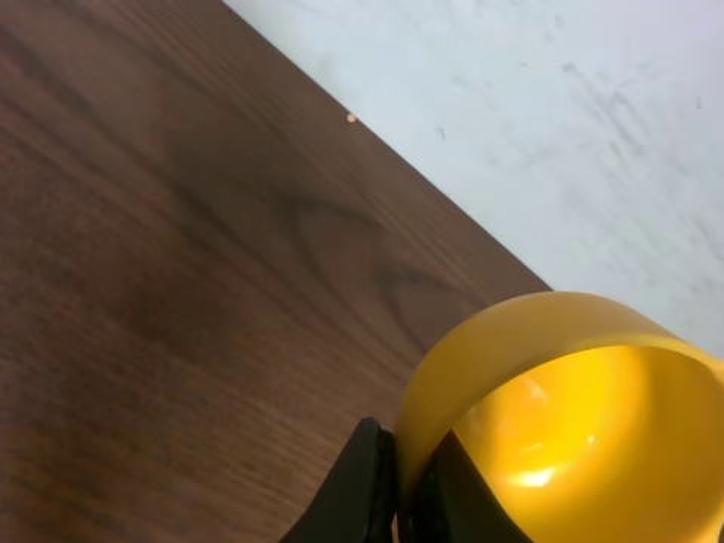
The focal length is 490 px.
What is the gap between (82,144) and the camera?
256 millimetres

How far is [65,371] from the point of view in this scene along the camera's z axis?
0.226 metres

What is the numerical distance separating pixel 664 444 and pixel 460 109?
10.51 inches

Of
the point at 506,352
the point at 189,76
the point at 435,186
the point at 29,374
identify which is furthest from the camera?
the point at 435,186

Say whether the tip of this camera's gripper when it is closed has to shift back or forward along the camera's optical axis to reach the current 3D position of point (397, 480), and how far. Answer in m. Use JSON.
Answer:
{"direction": "back", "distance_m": 0.017}

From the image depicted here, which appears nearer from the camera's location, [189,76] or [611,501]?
[611,501]

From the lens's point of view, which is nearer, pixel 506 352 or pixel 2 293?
pixel 506 352

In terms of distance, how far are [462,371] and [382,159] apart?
0.305 metres

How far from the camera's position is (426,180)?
39.0 cm

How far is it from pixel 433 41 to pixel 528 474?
10.32 inches

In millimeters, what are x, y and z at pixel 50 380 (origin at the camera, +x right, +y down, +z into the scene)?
(-134, 47, 223)

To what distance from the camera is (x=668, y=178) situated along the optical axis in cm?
31.0

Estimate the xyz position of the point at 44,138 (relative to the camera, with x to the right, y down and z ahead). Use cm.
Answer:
(-15.2, -6.4, 24.7)

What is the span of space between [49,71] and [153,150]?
0.058 metres

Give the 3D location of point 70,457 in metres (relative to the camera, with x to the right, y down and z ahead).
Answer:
(-0.124, 0.080, 0.219)

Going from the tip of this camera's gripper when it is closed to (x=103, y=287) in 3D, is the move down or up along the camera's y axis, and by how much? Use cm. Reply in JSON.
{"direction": "up", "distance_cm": 2.6}

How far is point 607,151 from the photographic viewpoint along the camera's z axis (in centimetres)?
31.1

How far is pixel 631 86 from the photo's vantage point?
0.895 ft

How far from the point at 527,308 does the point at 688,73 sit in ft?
0.830

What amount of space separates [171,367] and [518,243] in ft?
0.944

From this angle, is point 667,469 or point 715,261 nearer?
point 667,469

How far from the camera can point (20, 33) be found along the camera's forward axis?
9.98 inches

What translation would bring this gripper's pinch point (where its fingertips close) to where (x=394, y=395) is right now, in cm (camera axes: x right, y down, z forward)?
(1.5, 4.8, 22.5)

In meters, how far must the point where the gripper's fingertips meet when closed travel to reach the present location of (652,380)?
0.057

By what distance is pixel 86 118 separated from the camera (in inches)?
10.23

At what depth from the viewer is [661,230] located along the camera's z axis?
34.6cm

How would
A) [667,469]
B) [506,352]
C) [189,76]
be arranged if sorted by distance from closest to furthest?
[506,352]
[667,469]
[189,76]
